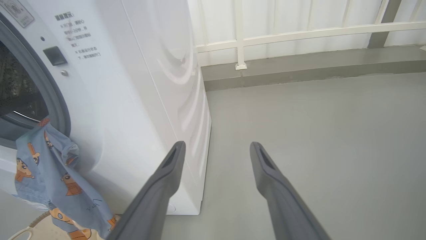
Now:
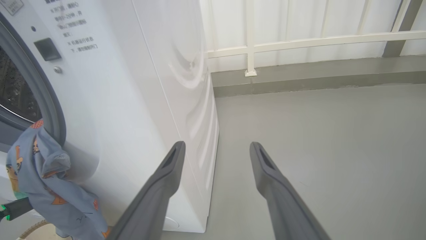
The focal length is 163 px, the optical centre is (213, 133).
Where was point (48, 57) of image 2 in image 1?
[55, 62]
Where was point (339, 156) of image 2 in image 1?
[322, 143]
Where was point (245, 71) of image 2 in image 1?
[236, 64]
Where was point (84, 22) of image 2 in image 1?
[89, 35]
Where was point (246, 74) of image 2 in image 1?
[236, 67]
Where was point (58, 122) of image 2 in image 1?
[64, 118]
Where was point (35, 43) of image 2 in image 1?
[44, 51]
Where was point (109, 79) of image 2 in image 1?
[110, 80]
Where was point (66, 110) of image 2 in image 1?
[71, 107]
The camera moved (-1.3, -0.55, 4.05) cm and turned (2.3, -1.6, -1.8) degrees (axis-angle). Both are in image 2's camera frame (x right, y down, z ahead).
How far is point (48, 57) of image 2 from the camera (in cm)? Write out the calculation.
In image 1: (55, 62)
Lens distortion: too large to triangulate
Estimated depth ≈ 17.8 cm
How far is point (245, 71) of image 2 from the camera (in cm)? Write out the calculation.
In image 1: (236, 64)
Lens distortion: small
With the camera's turn undone = (236, 64) rotated by (-2.3, 1.6, 1.8) degrees = (242, 72)
Parallax in x = 242 − 245 = -3 px, too small to triangulate
Estimated depth ≈ 111.0 cm
